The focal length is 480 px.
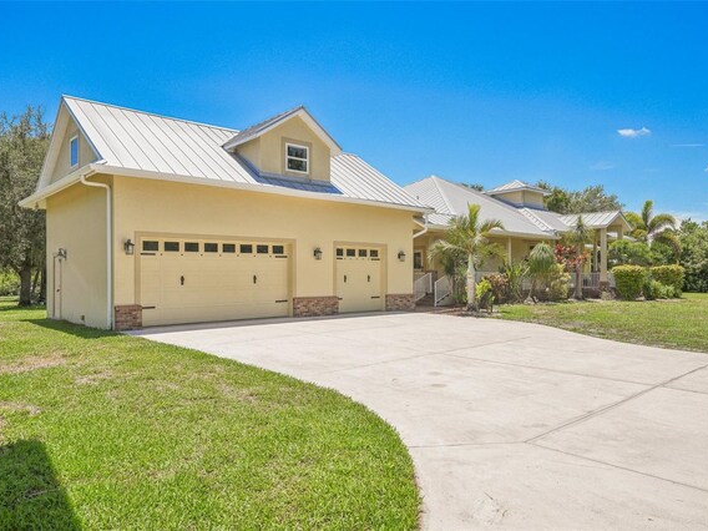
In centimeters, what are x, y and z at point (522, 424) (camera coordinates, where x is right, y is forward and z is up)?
(167, 468, -157)

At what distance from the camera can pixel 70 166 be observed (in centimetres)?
1438

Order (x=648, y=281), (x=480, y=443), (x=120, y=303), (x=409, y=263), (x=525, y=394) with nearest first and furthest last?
(x=480, y=443)
(x=525, y=394)
(x=120, y=303)
(x=409, y=263)
(x=648, y=281)

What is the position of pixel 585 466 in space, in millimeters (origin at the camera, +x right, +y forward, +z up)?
(1802, 3674, -1569)

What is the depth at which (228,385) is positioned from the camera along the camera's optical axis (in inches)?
238

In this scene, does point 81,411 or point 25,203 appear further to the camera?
point 25,203

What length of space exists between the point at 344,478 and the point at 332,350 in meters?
5.51

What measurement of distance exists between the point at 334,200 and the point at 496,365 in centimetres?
859

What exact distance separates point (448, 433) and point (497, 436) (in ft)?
1.48

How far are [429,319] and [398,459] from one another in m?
10.9

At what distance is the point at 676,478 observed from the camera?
3.46m

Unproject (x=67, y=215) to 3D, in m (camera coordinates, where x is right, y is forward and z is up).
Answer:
(-8.34, 14.07, 1.47)

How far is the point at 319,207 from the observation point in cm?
1517

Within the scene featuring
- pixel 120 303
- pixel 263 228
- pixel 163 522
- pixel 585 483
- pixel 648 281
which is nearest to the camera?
pixel 163 522

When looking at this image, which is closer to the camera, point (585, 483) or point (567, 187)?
point (585, 483)

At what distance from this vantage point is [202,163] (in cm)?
1340

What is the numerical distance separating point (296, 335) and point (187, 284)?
385 centimetres

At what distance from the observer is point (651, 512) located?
117 inches

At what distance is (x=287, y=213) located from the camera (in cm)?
1443

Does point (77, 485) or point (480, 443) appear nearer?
point (77, 485)

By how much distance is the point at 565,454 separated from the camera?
3929 mm

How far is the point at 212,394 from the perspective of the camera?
5.60 meters

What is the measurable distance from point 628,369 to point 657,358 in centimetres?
145
